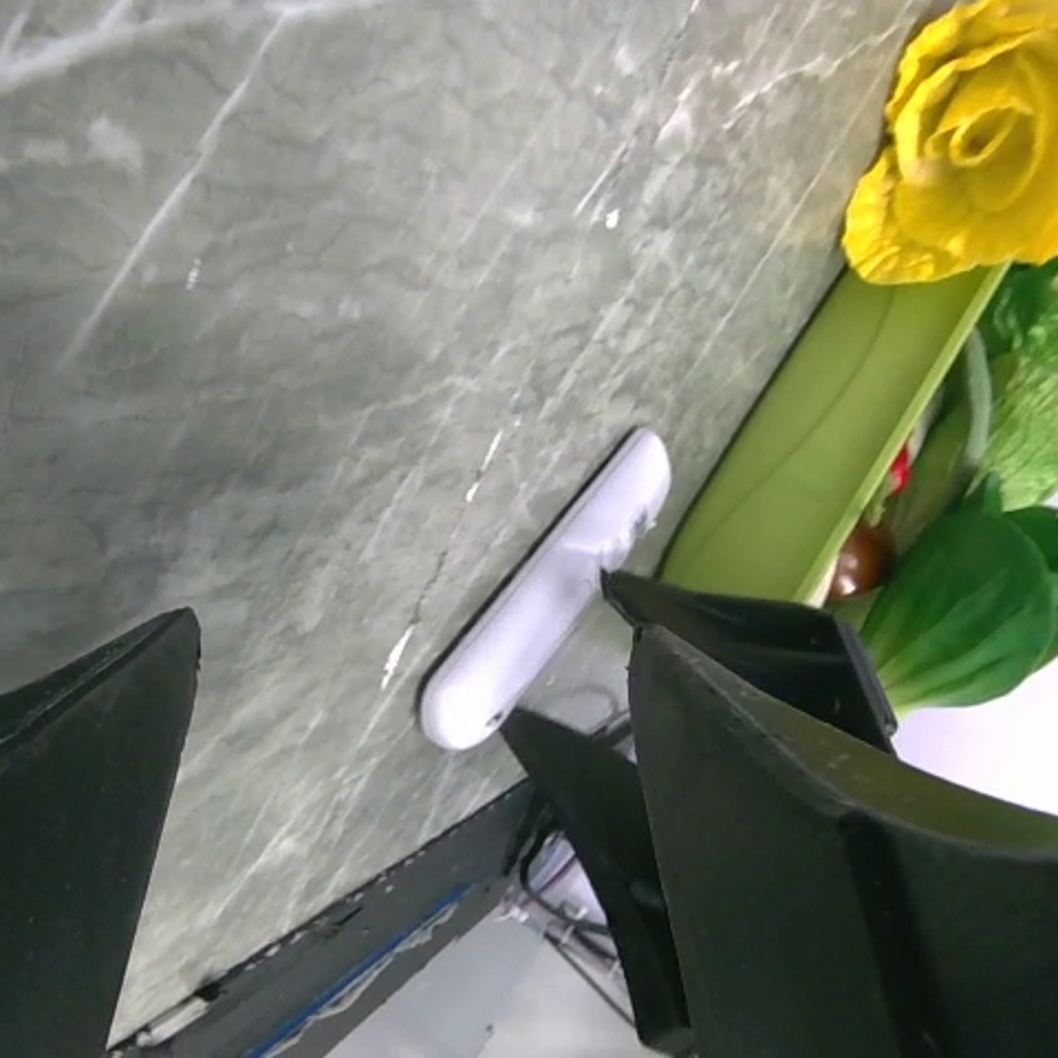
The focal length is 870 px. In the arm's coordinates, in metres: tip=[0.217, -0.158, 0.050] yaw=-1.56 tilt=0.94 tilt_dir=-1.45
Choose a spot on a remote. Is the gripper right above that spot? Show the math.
Remote: pixel (549, 591)
Where the gripper would land: (233, 526)
Gap right in the image ~ 0.109 m
Gap up in the image ~ -0.111 m
Image right, in the arm's axes = (cos(yaw), sin(yaw)) = (cos(-1.56), sin(-1.56)) = (0.011, -1.000)
Image up, in the arm's axes = (-sin(yaw), cos(yaw)) = (1.000, 0.011)
Move = gap right * image right + gap up * image up = 0.109 * (0.011, -1.000) + (-0.111) * (1.000, 0.011) = (-0.110, -0.110) m
Goal = tip + move = (0.217, -0.158) + (-0.110, -0.110) = (0.107, -0.268) m
Length of the move = sqrt((-0.110)**2 + (-0.110)**2) = 0.156 m
Lined up (within 0.02 m)? 0.156 >= 0.02, so no
